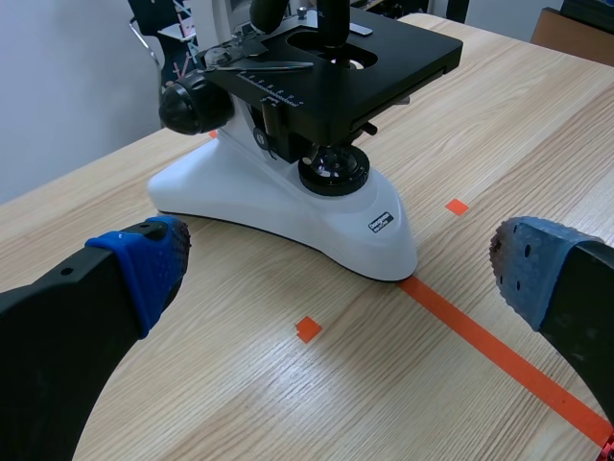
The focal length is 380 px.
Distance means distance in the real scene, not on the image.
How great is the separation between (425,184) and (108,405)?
0.381m

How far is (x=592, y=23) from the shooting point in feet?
2.651

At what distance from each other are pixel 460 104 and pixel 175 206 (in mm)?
421

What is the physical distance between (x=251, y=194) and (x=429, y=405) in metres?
0.241

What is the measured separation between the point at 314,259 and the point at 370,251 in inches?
2.90

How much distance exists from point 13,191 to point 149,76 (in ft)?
2.025

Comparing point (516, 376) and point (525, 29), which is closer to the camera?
point (516, 376)

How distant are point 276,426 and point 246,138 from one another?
25.9 cm

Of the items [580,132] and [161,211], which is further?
[580,132]

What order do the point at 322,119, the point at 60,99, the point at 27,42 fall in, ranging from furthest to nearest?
the point at 60,99 > the point at 27,42 > the point at 322,119

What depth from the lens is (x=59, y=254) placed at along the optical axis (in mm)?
410

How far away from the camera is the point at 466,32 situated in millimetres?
705

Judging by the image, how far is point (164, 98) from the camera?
0.333 m

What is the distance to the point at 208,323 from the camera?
0.341 m

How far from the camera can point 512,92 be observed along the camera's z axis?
55.6cm

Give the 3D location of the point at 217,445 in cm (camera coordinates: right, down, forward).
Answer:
(-6.8, 15.3, 27.5)

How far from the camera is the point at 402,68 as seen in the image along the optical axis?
248 mm

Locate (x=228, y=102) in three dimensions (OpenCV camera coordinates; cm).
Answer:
(-7.5, -12.4, 34.6)

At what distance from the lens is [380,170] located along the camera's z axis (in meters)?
0.461

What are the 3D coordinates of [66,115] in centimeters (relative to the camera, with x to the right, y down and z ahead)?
(-79.5, -39.7, 121.9)

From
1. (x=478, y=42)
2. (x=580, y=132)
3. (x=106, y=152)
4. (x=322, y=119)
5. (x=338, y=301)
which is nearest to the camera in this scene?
(x=322, y=119)

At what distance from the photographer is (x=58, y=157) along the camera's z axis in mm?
1234
